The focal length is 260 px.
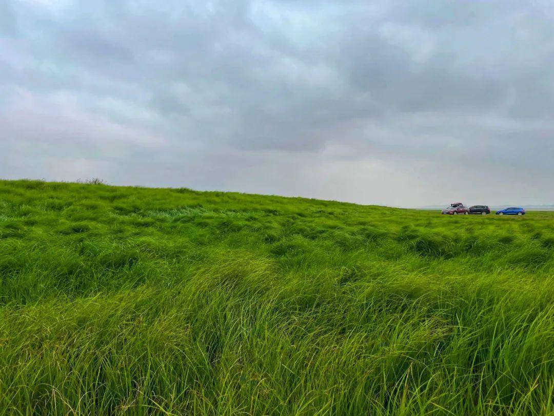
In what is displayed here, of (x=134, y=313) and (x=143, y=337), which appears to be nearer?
(x=143, y=337)

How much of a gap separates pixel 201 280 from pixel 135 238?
151 inches

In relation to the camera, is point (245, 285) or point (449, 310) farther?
point (245, 285)

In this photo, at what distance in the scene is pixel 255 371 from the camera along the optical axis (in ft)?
5.53

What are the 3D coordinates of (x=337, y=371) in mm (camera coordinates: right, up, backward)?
(407, -1103, -1736)

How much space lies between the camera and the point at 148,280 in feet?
12.2

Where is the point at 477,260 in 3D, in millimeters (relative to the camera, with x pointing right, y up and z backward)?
(4365, -1143, -5590)

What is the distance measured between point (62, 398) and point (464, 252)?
7651 mm

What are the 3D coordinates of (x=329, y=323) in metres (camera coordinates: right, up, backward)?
(0.51, -1.14, -2.53)

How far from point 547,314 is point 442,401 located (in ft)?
5.00

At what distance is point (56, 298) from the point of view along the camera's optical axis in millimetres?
3197

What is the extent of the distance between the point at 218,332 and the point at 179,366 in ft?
1.37

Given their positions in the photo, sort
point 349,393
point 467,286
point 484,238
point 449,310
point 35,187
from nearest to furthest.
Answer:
point 349,393 → point 449,310 → point 467,286 → point 484,238 → point 35,187

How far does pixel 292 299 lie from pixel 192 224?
6793 millimetres

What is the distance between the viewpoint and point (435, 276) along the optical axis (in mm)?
3621

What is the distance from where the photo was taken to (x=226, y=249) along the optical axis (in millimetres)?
5672

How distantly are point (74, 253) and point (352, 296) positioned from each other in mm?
4809

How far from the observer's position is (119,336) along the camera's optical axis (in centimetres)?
219

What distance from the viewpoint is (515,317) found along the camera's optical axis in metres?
2.23

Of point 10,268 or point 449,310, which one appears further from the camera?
point 10,268

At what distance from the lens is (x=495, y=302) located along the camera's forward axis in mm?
2607

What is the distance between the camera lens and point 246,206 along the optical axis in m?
14.4

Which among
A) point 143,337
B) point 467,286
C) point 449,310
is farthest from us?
point 467,286
